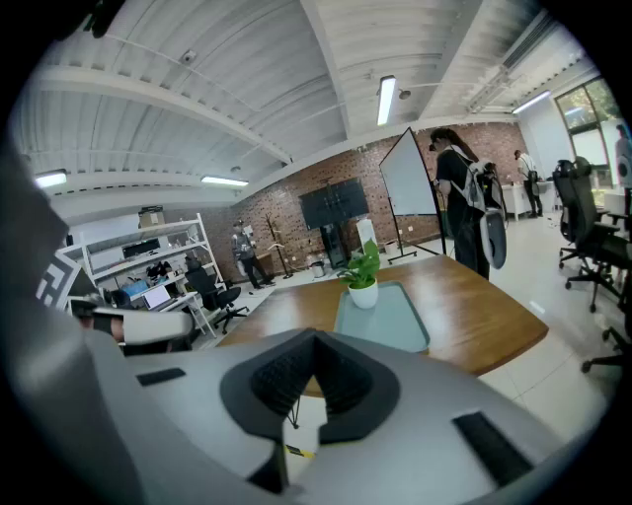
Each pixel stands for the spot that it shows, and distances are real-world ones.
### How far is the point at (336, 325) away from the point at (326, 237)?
about 2.83 m

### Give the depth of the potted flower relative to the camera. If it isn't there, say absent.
about 0.47 m

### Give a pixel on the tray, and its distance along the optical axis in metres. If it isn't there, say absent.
(390, 321), 0.39 m

